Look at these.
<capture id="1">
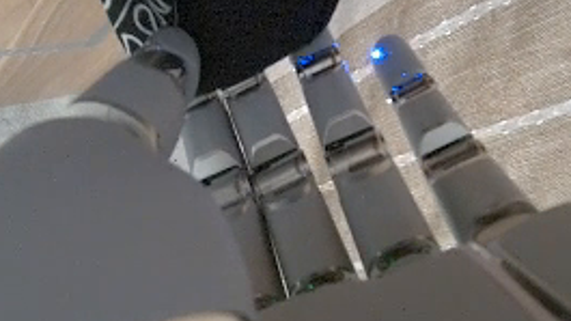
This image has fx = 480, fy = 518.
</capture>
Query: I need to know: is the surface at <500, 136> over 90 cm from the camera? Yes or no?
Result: No.
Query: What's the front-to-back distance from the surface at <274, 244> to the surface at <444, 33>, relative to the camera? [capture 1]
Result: 41.4 cm.
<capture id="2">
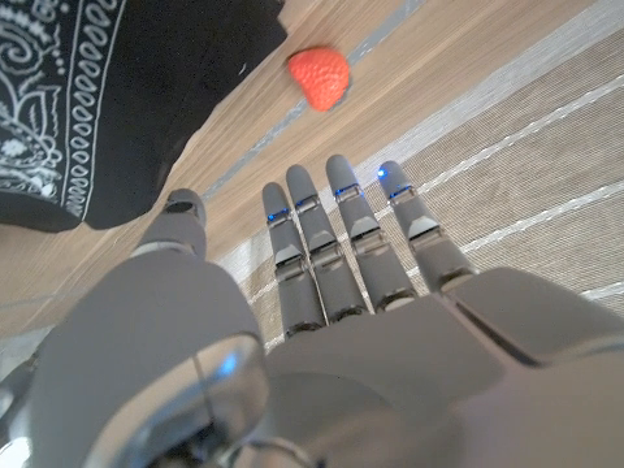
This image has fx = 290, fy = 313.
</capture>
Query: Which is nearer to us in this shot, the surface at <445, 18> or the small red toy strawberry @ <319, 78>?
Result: The small red toy strawberry @ <319, 78>.
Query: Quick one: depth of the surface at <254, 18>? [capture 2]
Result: 17.0 cm.
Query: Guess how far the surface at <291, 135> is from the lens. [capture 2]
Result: 34.1 cm.
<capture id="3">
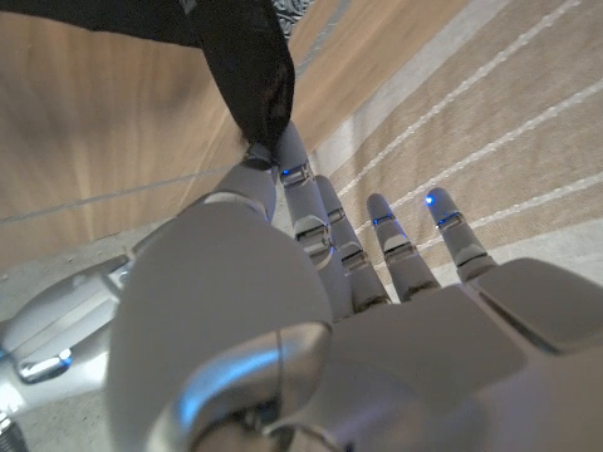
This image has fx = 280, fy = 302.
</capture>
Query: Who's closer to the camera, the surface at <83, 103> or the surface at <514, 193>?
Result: The surface at <83, 103>.
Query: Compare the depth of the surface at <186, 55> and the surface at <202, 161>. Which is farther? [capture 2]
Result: The surface at <202, 161>.
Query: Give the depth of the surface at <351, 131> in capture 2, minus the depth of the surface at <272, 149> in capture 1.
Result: 27.5 cm.
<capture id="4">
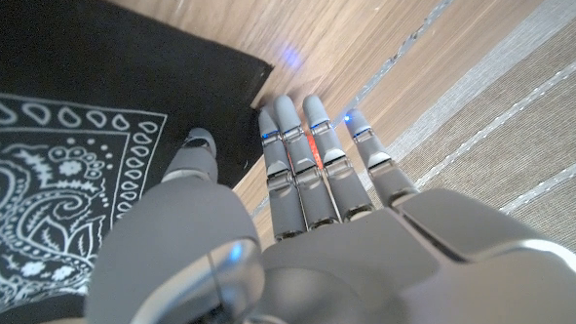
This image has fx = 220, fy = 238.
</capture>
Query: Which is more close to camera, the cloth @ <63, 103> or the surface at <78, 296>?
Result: The cloth @ <63, 103>.
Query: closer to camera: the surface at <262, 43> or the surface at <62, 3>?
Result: The surface at <62, 3>.
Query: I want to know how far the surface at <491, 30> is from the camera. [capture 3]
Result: 42.8 cm.
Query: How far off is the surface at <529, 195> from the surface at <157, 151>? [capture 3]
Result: 59.2 cm.
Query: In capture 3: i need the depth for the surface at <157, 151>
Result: 43.3 cm.
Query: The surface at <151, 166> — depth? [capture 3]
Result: 46.9 cm.
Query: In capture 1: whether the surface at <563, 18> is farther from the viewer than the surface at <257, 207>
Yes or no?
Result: Yes.
